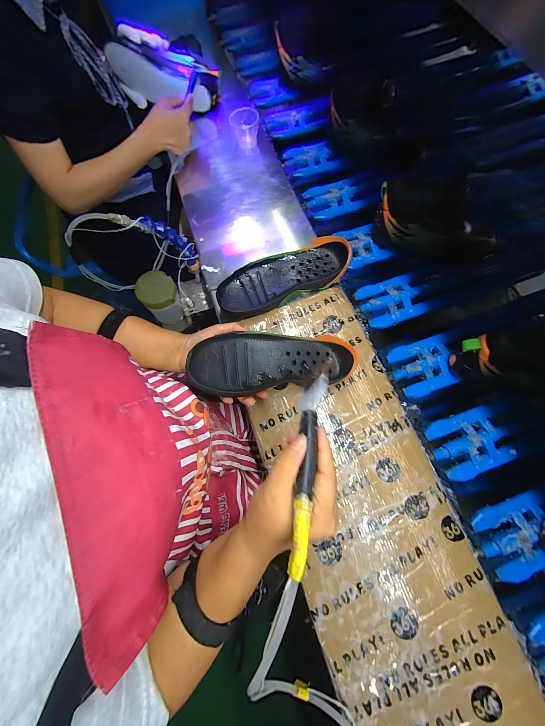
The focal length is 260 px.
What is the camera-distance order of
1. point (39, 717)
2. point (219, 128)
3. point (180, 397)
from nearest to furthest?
point (39, 717)
point (180, 397)
point (219, 128)

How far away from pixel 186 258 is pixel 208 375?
0.864 ft

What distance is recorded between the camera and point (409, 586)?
0.340 meters

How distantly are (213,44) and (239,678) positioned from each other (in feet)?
7.299

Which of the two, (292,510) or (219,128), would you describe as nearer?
(292,510)

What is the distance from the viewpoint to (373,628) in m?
0.331

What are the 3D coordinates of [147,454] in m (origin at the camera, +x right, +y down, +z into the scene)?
(-0.103, 0.075, 0.212)

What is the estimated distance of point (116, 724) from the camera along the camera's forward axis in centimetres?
17.6

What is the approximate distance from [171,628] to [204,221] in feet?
2.040

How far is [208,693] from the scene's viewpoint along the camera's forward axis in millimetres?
1080

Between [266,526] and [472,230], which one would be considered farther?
[472,230]

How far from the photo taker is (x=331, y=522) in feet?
0.650

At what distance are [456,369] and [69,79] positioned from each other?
868mm

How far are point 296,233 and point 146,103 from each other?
50.2 cm

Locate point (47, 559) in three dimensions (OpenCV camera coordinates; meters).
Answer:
(-0.133, 0.116, 0.152)

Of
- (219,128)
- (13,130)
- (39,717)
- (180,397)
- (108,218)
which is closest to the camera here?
(39,717)

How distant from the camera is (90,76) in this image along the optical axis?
510 mm

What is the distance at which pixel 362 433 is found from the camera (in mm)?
400

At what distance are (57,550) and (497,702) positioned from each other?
1.680ft

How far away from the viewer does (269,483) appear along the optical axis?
210 mm

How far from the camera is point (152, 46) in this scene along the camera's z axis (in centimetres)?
54.5

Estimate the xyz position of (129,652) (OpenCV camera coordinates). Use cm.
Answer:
(-9.7, 19.6, 17.4)

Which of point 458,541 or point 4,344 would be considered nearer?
point 4,344
